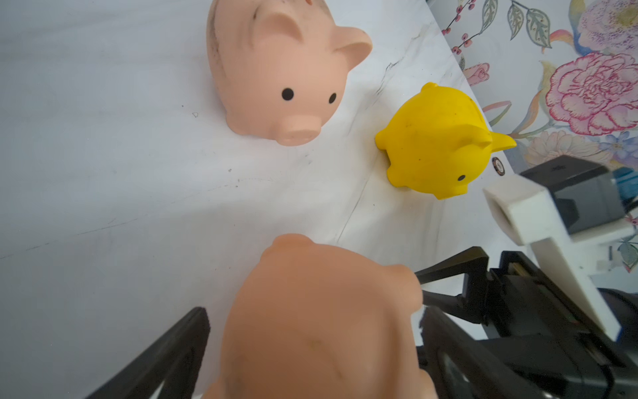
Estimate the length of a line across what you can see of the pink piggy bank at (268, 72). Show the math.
Actual size: about 9.4 cm
Edges: (212, 72), (348, 72)
Size in pixels = 348 - 212 = 136 px
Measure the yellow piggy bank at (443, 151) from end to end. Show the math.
Actual size: about 10.5 cm
Edges: (401, 107), (471, 181)
Size in pixels = sqrt((471 - 401)^2 + (181 - 107)^2) = 102 px
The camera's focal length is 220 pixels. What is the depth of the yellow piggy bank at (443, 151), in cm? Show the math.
Depth = focal length * actual size / size in pixels = 220 * 10.5 / 102 = 22.6 cm
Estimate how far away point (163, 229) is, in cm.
15.1
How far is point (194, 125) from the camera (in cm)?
18.1
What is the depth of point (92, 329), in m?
0.122
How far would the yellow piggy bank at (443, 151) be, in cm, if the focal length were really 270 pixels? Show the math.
Depth = focal length * actual size / size in pixels = 270 * 10.5 / 102 = 27.8 cm
